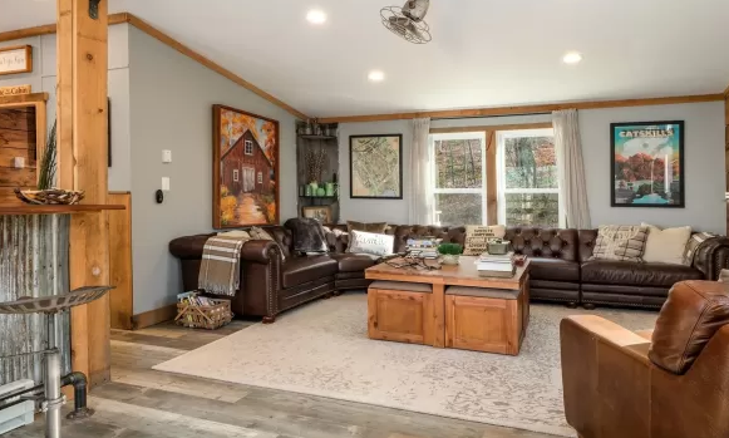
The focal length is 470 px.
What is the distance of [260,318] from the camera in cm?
440

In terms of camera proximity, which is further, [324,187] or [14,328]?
[324,187]

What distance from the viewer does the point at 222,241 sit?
430 centimetres

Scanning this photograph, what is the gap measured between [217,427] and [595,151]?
199 inches

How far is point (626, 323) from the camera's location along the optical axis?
13.3 ft

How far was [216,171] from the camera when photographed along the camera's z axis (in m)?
4.96

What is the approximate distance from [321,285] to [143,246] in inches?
71.2

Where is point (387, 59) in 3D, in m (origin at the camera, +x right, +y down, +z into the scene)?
(0.23, -1.61, 4.66)

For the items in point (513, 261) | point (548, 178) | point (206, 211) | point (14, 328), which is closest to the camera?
point (14, 328)

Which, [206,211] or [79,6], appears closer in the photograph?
[79,6]

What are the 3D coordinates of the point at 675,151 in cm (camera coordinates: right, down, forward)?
(354, -77, 519)

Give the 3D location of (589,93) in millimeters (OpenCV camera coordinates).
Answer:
(2564, -1432, 5211)

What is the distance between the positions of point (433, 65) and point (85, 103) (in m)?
3.14

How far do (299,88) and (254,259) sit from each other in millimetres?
2354

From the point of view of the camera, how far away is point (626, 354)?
63.4 inches

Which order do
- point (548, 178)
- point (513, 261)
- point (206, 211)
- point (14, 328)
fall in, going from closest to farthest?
point (14, 328) < point (513, 261) < point (206, 211) < point (548, 178)

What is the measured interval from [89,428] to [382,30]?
3.49 metres

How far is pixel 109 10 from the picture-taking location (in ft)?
12.8

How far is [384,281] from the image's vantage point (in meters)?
3.84

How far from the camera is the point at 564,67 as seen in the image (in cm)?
451

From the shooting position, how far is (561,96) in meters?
5.35

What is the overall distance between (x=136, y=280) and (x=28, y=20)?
8.36ft

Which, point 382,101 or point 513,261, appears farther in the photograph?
point 382,101
